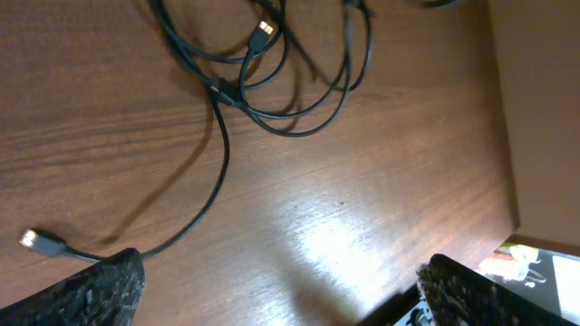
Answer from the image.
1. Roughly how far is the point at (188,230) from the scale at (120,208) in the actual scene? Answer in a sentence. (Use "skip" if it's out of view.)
skip
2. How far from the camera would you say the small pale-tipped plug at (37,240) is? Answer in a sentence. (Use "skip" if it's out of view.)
The range from the camera to the small pale-tipped plug at (37,240) is 23.4 cm.
